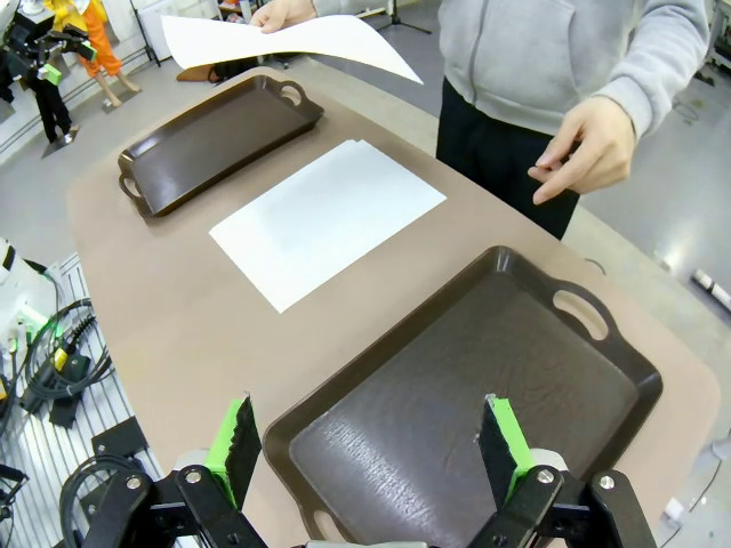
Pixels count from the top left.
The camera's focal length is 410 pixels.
Q1. Need depth of the surface at (543, 244) from the camera. I need it in metres. Reply in plain English.
A1. The camera is 0.55 meters from the surface at (543, 244).

Q2. Estimate the distance between the camera and the surface at (713, 356). I need it in metres. Reply in plain English.
A2. Around 1.24 meters.

Q3. Can you estimate how far the surface at (596, 65) is from the surface at (25, 188)? I need it in metres. Reply in plain English.
A3. It's about 3.71 meters.

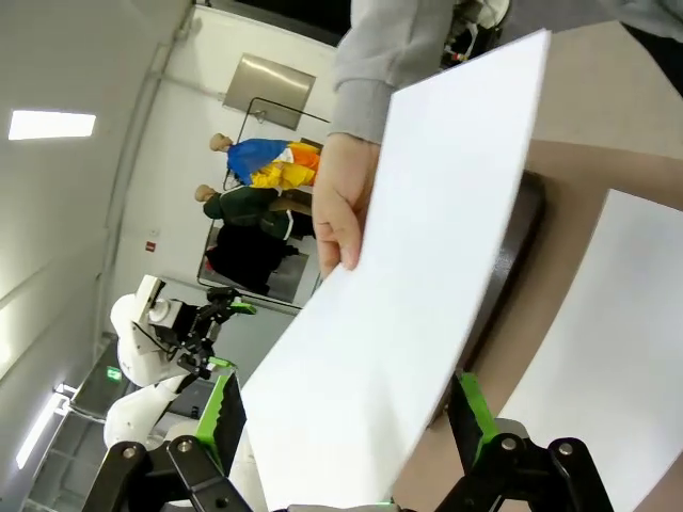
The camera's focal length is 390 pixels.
Q4. Need depth of the surface at (517, 309) from the camera. I need it in metres. Reply in plain English.
A4. The camera is 0.44 meters from the surface at (517, 309).

Q5. Estimate the distance between the camera and the surface at (570, 115). I need it in metres. Reply in plain English.
A5. Around 1.51 meters.

Q6. Can you estimate how far the surface at (29, 316) is from the surface at (570, 115)? I need it in metres. Reply in plain English.
A6. It's about 3.76 meters.

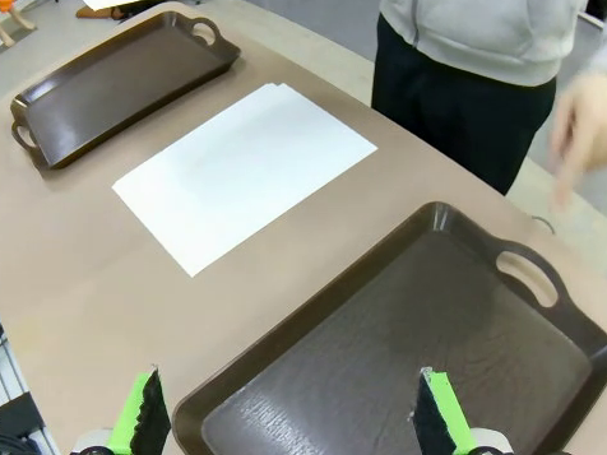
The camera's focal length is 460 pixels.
Q7. Need depth of the surface at (46, 165) from the camera. I need it in metres. Reply in plain English.
A7. The camera is 0.63 meters from the surface at (46, 165).

Q8. Estimate the distance between the camera and the surface at (350, 416). I need it in metres. Reply in plain English.
A8. Around 0.41 meters.

Q9. Can you estimate how far the surface at (398, 94) is from the surface at (46, 165)? I need it in metres. Reply in plain English.
A9. It's about 0.61 meters.

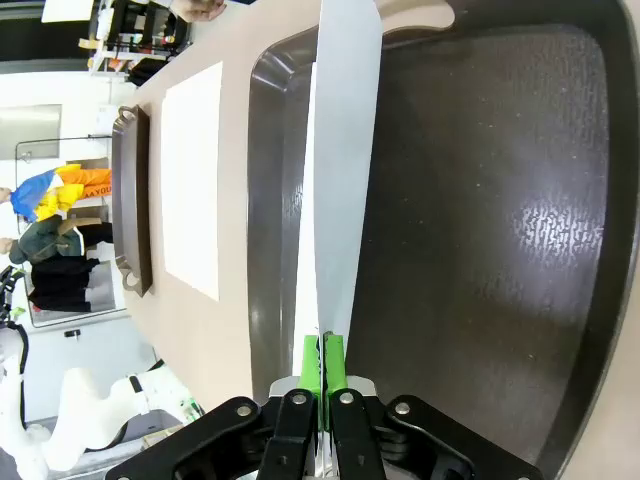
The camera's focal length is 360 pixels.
Q10. Need depth of the surface at (610, 411) from the camera. I need it in metres. Reply in plain English.
A10. The camera is 0.11 meters from the surface at (610, 411).

Q11. Estimate the distance between the camera and the surface at (561, 380). I need it in metres. Reply in plain English.
A11. Around 0.15 meters.

Q12. Can you estimate how far the surface at (518, 194) is from the surface at (578, 379)? I need it in metres. Reply in plain English.
A12. It's about 0.10 meters.

